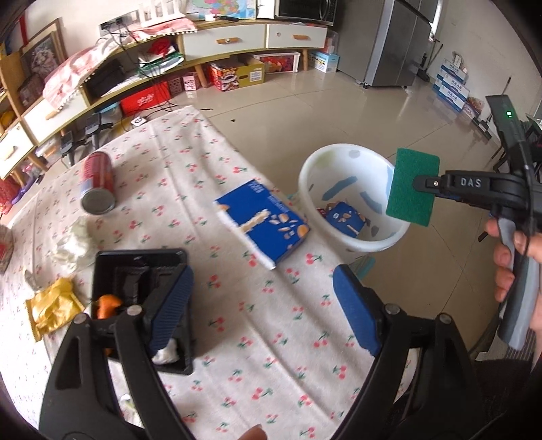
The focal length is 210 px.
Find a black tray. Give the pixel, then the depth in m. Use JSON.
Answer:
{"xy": [142, 267], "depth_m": 0.188}

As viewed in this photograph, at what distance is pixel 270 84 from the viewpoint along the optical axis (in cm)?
106.7

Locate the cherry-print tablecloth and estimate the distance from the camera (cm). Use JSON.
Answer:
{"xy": [237, 338], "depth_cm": 16.6}

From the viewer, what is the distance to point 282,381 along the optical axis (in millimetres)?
143

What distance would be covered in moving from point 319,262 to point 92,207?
29.3 centimetres

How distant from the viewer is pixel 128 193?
0.246 m

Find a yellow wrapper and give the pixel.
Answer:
[54,308]

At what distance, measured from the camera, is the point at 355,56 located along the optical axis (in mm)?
1069

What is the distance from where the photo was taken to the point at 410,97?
4.214 feet

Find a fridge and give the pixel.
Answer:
(390, 41)

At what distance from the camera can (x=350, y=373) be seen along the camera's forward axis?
14.5 cm

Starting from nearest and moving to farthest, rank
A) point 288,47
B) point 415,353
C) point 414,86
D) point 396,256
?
point 415,353 → point 396,256 → point 288,47 → point 414,86

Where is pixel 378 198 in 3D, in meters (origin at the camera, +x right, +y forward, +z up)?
(0.225, 0.357, 0.027)

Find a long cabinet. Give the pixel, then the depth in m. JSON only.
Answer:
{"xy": [220, 41], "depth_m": 0.790}

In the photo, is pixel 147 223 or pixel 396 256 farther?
pixel 396 256

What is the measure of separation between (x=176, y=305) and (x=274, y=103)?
1.042 metres

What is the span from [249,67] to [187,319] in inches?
46.97

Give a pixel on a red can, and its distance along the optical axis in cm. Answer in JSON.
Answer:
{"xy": [98, 183], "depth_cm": 20.1}

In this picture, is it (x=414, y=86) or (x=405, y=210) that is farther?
(x=414, y=86)

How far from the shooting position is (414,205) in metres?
0.194

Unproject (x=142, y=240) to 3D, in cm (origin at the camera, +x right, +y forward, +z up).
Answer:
(-13.9, 21.3, -3.2)

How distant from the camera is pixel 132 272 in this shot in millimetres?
186

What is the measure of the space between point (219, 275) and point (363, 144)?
873mm
